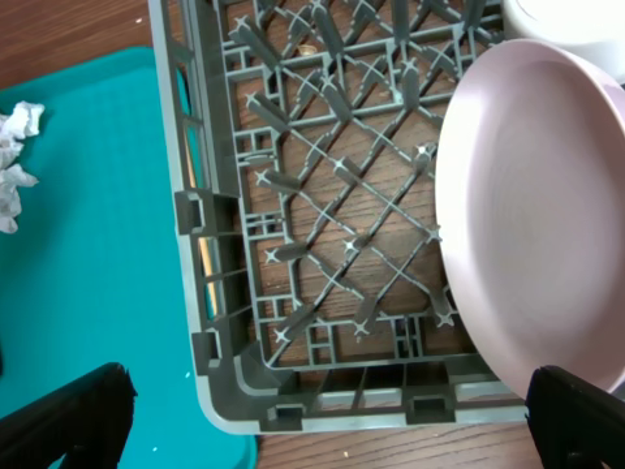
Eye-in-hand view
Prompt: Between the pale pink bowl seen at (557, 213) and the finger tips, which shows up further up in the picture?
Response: the pale pink bowl seen at (557, 213)

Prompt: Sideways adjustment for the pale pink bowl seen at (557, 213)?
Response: right 4.6 inches

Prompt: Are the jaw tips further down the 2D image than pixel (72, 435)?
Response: no

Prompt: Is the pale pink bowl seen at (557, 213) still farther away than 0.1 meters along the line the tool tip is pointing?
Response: yes

